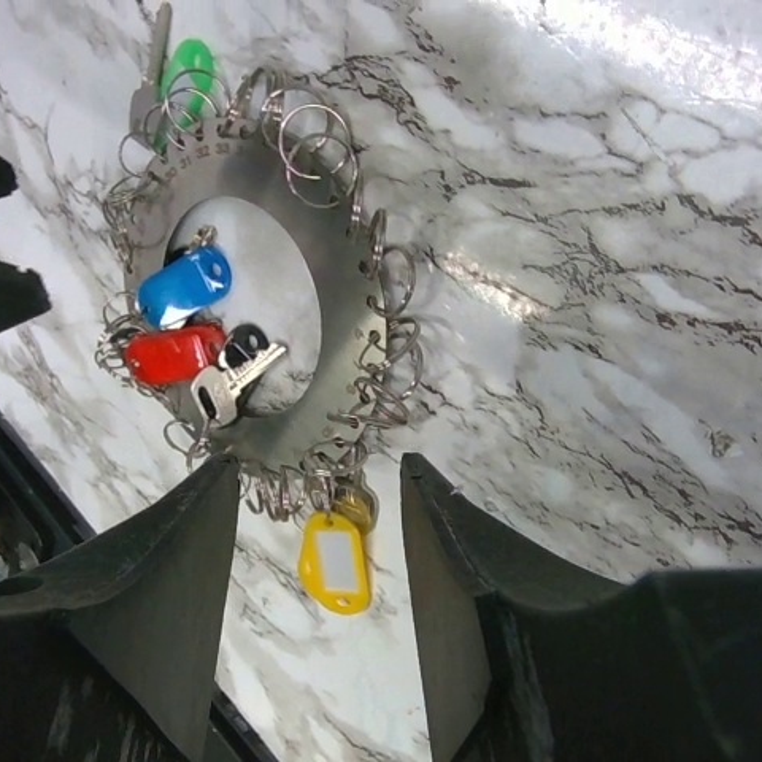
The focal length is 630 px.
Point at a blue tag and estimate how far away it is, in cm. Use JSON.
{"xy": [196, 281], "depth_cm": 25.0}
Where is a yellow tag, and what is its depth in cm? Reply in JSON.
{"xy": [332, 559], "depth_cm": 24.0}
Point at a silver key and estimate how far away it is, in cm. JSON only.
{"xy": [216, 389], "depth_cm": 25.6}
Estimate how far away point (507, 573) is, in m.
0.077
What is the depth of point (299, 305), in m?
0.229
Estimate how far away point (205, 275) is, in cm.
24.8
